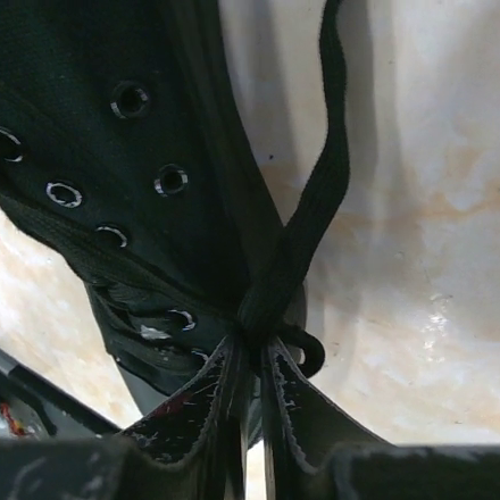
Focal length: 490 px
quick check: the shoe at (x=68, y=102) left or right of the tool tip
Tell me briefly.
Hmm, left.
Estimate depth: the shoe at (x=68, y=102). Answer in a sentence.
The depth is 0.104 m.
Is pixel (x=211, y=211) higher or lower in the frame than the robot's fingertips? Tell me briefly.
Pixel (x=211, y=211) is higher in the frame.
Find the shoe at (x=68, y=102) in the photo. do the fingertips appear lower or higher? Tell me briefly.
The fingertips are lower in the photo.
